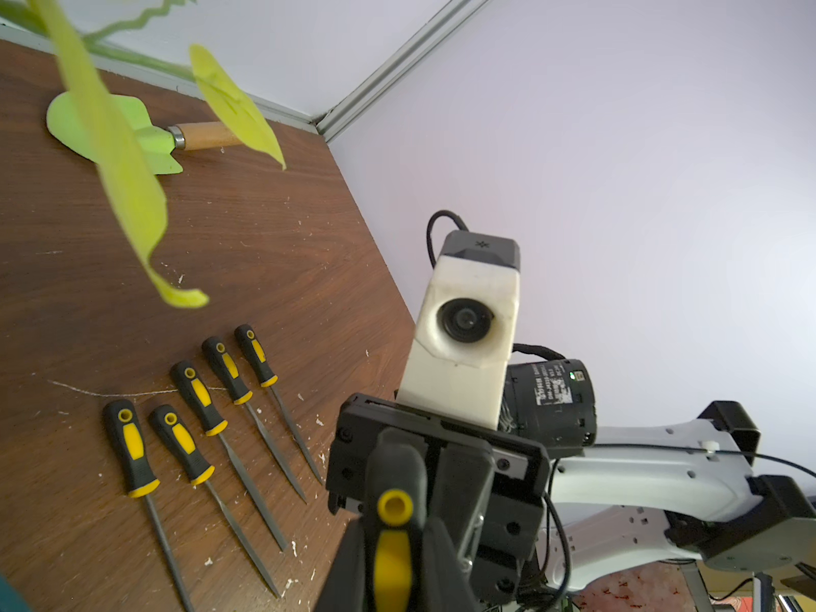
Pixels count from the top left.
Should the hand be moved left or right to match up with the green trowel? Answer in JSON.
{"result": "left"}
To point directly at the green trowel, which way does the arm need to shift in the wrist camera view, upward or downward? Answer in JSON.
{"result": "up"}
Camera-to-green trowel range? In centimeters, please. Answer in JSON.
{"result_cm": 35.5}
